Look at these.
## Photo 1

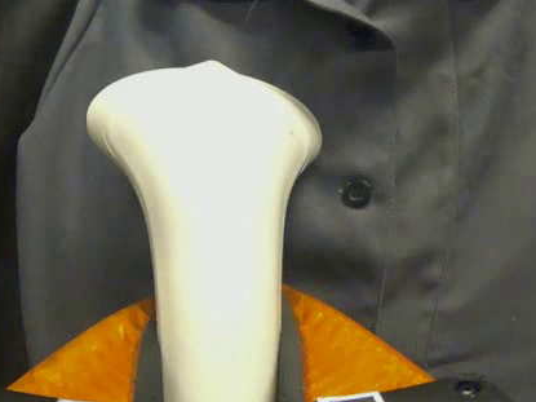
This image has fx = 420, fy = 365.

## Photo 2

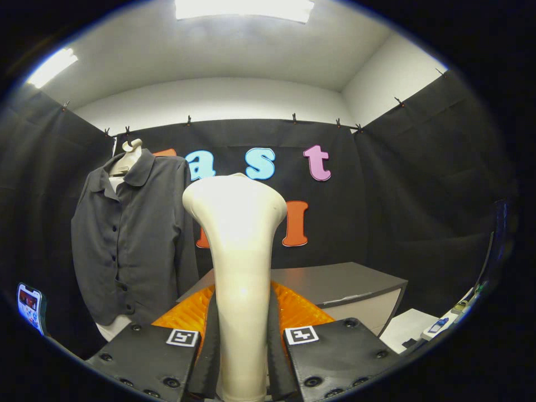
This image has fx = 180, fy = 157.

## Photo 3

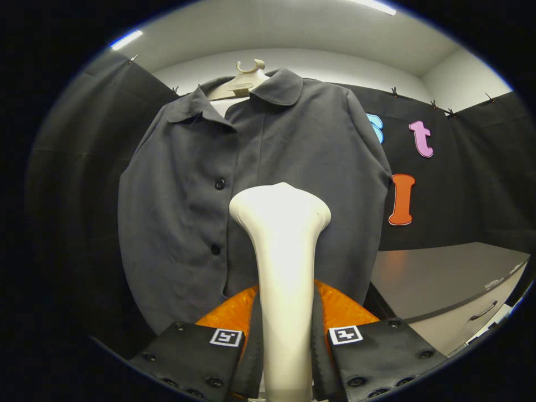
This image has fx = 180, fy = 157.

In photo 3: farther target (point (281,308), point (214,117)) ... point (214,117)
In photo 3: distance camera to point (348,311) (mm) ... 78
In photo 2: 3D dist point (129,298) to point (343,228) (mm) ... 1272
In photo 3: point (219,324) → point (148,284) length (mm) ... 285
